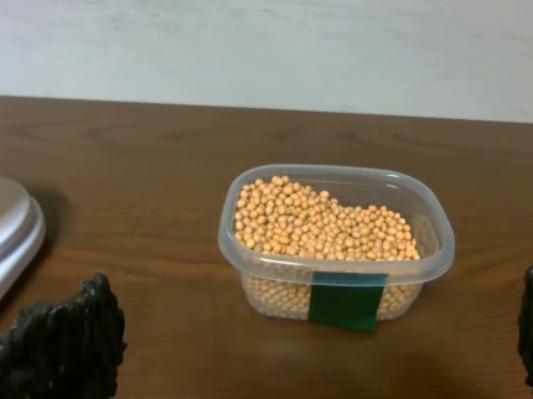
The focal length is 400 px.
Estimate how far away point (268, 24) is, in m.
0.553
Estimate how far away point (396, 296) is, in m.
0.271
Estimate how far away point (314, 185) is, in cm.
33.4
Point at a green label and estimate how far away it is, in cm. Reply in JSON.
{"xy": [345, 305], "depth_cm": 27.1}
